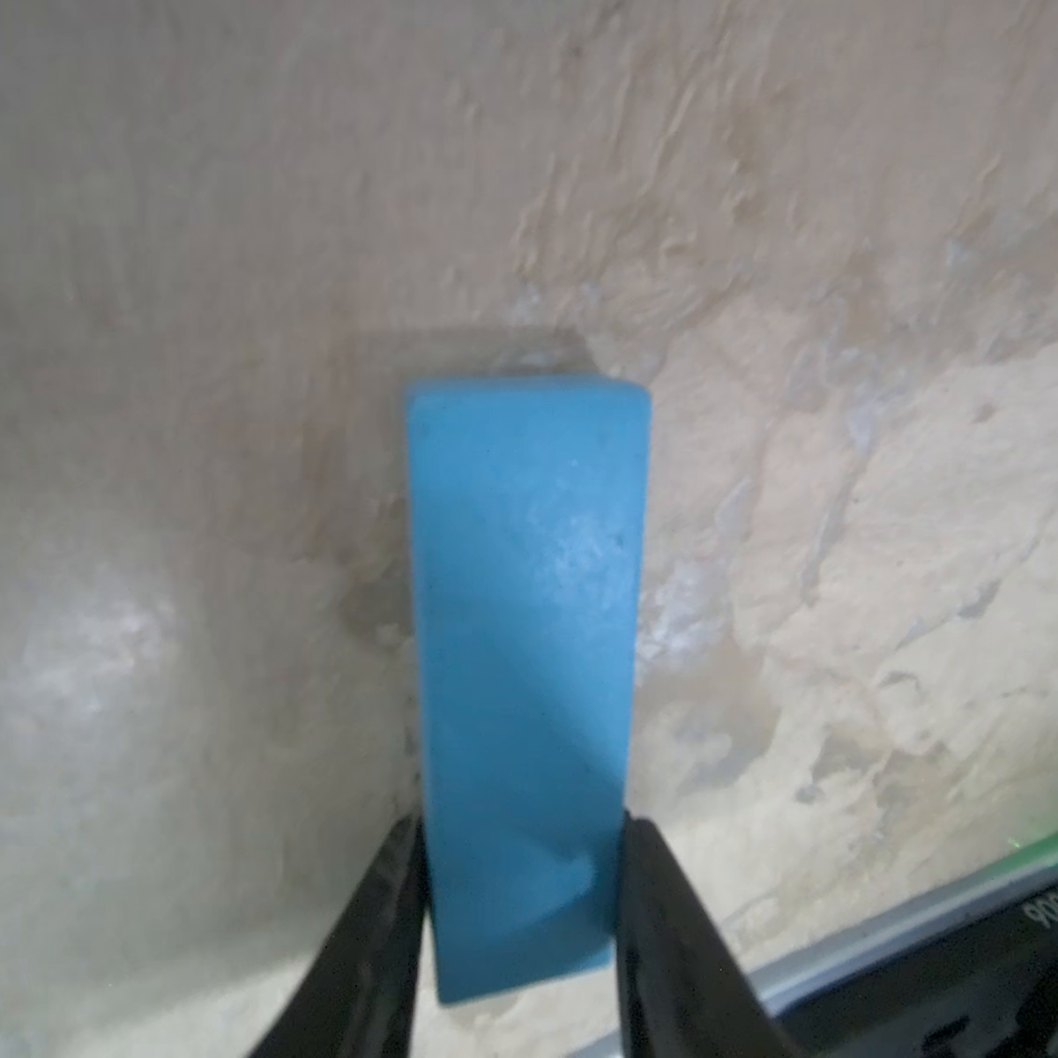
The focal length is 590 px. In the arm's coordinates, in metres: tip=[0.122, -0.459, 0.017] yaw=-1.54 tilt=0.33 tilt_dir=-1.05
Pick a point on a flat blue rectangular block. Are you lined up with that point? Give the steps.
Flat blue rectangular block: pixel (526, 596)
Spot straight below the gripper: (538, 850)
Offset right in the picture ≈ -0.005 m
Offset up in the picture ≈ 0.046 m
Picture right, in the arm's axes = (cos(yaw), sin(yaw)) = (cos(-1.54), sin(-1.54)) = (0.031, -1.000)
Picture up, in the arm's axes = (-sin(yaw), cos(yaw)) = (1.000, 0.031)
Move = offset right · picture right + offset up · picture up = -0.005 · (0.031, -1.000) + 0.046 · (1.000, 0.031) = (0.046, 0.006) m
New position = tip + move = (0.122, -0.459) + (0.046, 0.006) = (0.168, -0.453) m
Length of the move = √(0.046² + 0.006²) = 0.046 m
Lined up (within 0.02 m)? 0.046 ≥ 0.02, so no
